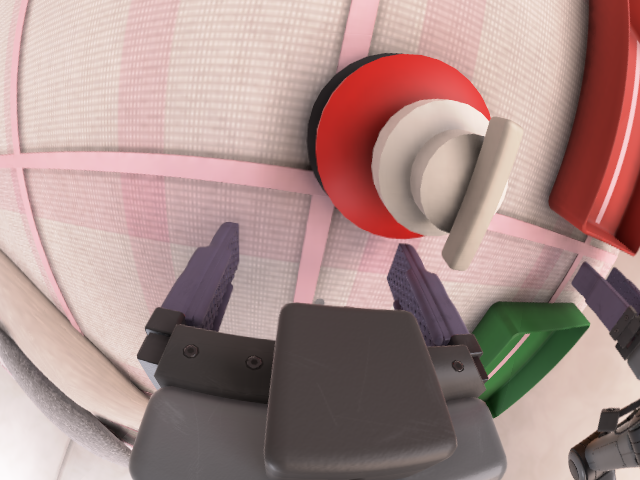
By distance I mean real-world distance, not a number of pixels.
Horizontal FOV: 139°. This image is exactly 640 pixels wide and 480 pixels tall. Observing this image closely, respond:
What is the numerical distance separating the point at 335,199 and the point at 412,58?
0.264ft

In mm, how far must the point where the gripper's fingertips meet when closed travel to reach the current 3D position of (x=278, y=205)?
45

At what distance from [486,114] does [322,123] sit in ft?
0.283

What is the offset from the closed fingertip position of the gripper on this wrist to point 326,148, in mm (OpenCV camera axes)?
(4, -50, -41)

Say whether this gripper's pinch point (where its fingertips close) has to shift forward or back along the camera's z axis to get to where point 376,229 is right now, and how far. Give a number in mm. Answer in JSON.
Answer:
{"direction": "back", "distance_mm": 18}

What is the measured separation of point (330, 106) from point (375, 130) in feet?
0.076

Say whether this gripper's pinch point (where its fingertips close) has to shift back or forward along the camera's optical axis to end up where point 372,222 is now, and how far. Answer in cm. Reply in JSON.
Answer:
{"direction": "back", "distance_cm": 2.2}

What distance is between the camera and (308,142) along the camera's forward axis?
14.5 centimetres

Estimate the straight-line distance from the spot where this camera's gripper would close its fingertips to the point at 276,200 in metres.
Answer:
0.047

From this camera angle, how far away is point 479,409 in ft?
0.175

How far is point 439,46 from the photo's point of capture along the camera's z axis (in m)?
0.122

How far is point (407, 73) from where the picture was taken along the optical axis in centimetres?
9.6

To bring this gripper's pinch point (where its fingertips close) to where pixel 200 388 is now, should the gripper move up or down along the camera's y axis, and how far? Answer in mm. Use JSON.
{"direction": "down", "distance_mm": 28}

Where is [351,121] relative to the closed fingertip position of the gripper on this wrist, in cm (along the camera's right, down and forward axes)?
(1.5, -6.0, -5.1)

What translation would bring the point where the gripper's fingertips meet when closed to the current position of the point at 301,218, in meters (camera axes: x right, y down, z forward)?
(-0.011, -0.023, 0.023)

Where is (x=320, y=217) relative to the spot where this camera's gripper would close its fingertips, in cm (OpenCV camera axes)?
(0.2, -2.3, 1.9)

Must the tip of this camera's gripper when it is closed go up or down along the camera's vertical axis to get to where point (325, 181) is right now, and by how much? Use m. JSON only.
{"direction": "up", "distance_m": 0.036}

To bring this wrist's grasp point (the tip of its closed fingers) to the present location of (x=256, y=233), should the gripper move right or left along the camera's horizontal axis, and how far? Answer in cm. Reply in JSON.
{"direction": "left", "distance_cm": 4.4}

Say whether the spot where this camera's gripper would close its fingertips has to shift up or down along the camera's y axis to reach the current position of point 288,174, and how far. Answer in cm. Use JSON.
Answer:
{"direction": "up", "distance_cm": 4.9}

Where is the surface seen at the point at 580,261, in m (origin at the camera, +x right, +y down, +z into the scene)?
(0.329, 0.027, 0.216)
